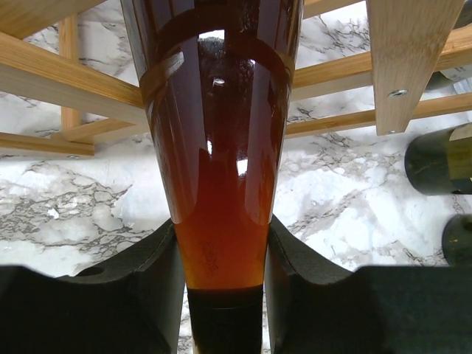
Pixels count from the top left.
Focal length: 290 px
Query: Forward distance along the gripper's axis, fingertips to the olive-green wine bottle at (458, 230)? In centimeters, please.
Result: 8.8 cm
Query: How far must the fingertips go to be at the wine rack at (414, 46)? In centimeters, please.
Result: 10.5 cm
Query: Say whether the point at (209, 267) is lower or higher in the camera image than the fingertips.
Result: Lower
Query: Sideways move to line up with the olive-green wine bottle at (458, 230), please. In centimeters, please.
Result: Right 26.3 cm
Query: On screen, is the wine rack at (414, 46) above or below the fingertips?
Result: Above
